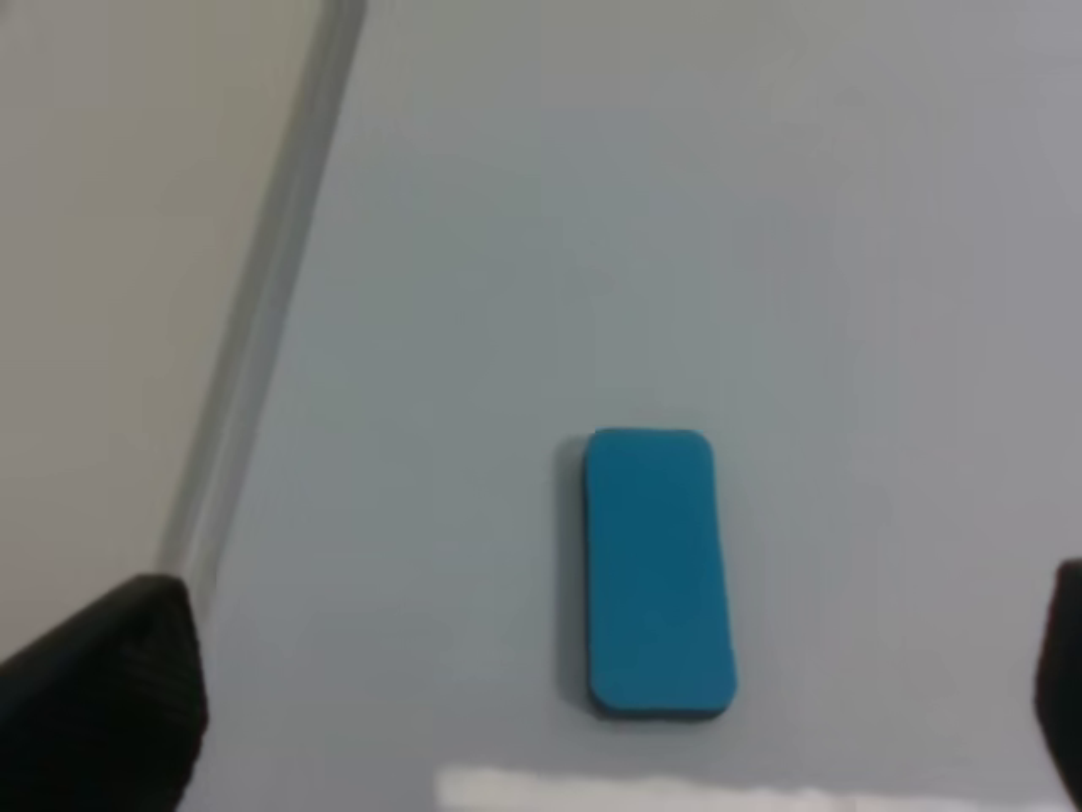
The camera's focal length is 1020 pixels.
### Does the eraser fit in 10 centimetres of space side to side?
yep

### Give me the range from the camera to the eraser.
about 34.2 centimetres

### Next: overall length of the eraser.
about 10.2 centimetres

